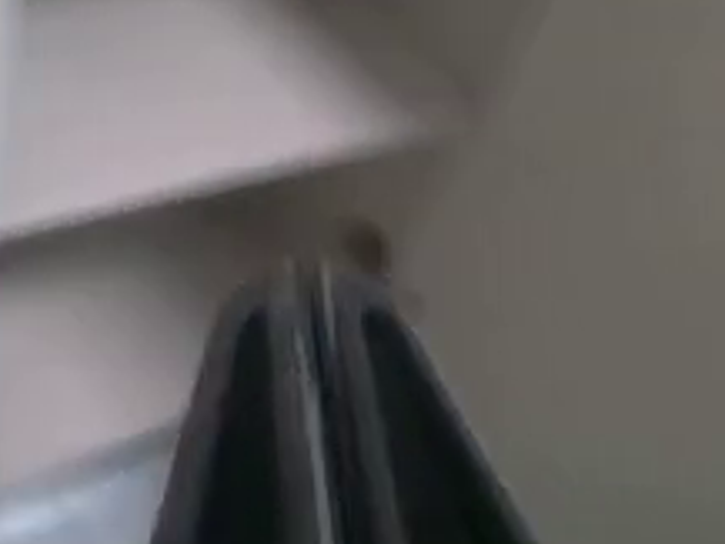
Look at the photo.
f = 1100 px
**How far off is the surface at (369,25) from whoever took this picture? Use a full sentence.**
The depth of the surface at (369,25) is 27.1 inches.

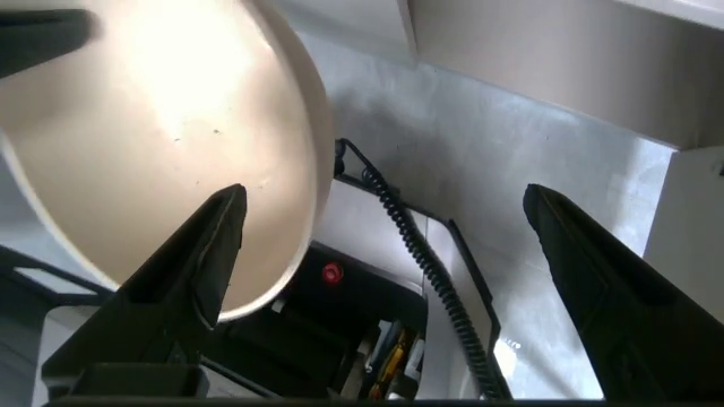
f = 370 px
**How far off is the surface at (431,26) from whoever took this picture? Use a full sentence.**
The depth of the surface at (431,26) is 20.2 inches.

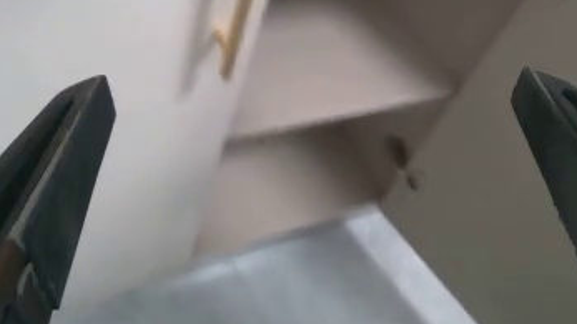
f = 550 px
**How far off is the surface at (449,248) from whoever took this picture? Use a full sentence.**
The depth of the surface at (449,248) is 30.9 inches.

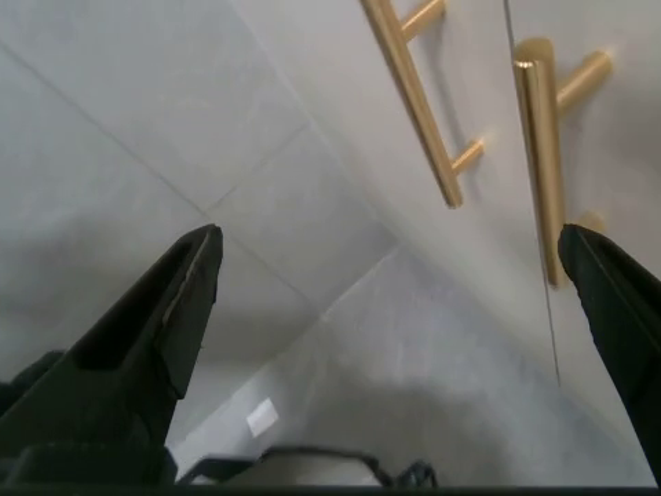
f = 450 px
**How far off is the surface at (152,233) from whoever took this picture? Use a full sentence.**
The depth of the surface at (152,233) is 26.1 inches.

